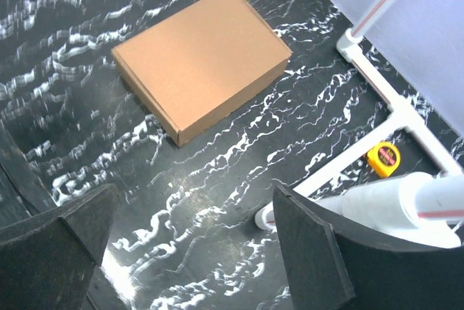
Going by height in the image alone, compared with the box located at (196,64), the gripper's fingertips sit lower.
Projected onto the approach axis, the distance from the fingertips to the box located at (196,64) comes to 34 cm.
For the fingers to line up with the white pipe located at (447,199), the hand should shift 13 cm right.
